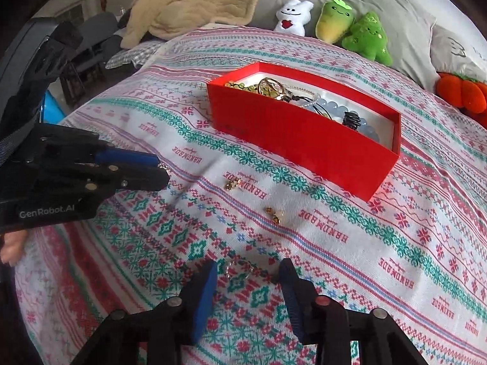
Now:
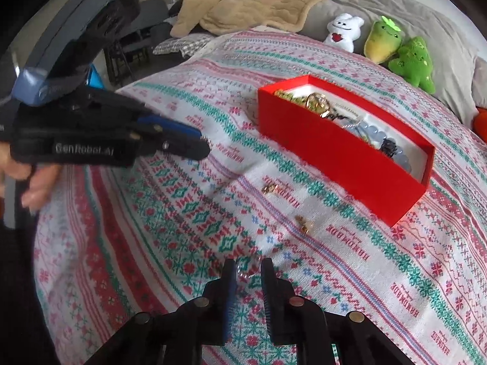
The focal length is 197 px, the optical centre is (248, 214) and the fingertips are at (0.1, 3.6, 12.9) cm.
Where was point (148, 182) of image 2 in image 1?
[109, 199]
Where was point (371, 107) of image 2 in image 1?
[327, 84]
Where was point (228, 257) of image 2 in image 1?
[200, 264]
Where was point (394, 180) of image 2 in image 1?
[362, 153]
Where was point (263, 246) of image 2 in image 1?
[235, 245]
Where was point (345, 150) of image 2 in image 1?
[306, 130]
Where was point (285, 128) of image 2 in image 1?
[240, 119]
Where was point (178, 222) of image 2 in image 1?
[145, 237]
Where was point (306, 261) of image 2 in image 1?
[283, 254]
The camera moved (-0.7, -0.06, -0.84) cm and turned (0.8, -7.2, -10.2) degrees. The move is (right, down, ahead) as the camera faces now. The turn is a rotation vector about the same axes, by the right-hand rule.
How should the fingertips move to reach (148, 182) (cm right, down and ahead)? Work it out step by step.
Match in image 1: (109, 199)
Lens distortion: too large to triangulate
Estimated depth ≈ 16.6 cm
Right of the camera ≈ -9.4 cm
Down from the camera ≈ -3.0 cm
From the fingertips = (right, down, depth) - fingertips = (-9.4, -3.0, 16.6) - (0.1, 3.6, 12.9) = (-9.5, -6.6, 3.7) cm
Is that point where the fingertips would close? no
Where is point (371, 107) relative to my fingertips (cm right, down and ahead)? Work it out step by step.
Match in image 1: (327, 84)
Lens distortion: too large to triangulate
Estimated depth ≈ 16.2 cm
Right of the camera ≈ 13.6 cm
Down from the camera ≈ -11.9 cm
From the fingertips = (right, down, depth) - fingertips = (13.6, -11.9, 16.2) - (0.1, 3.6, 12.9) = (13.5, -15.5, 3.3) cm
Is that point where the fingertips would close? no
